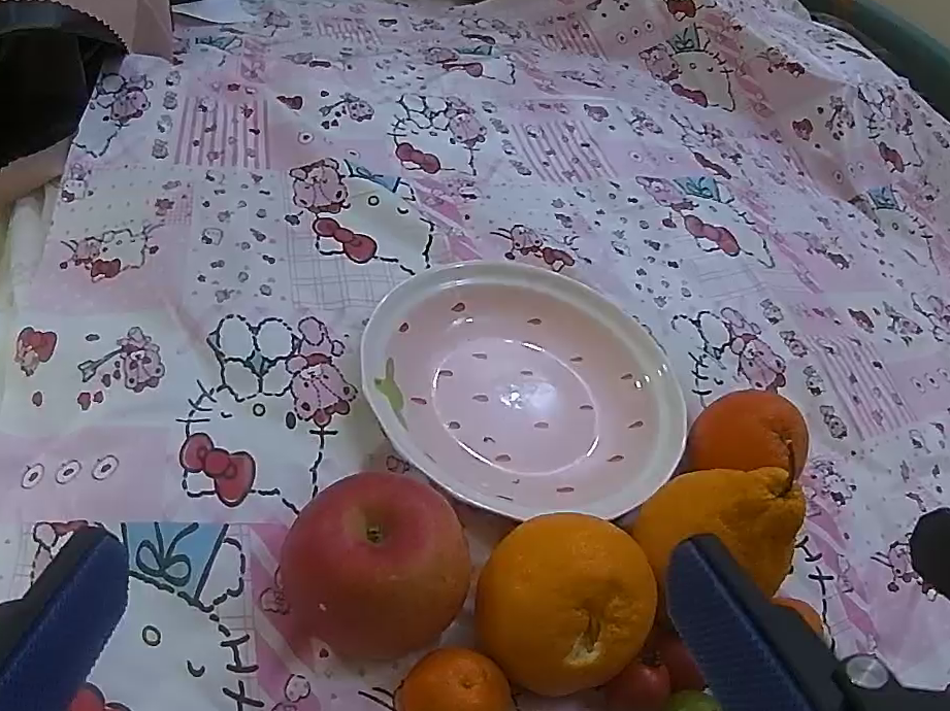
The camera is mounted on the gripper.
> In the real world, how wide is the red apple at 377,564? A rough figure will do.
3 in.
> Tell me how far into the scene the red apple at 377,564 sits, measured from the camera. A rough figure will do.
9 in.
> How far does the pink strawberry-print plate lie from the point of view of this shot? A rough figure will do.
15 in.
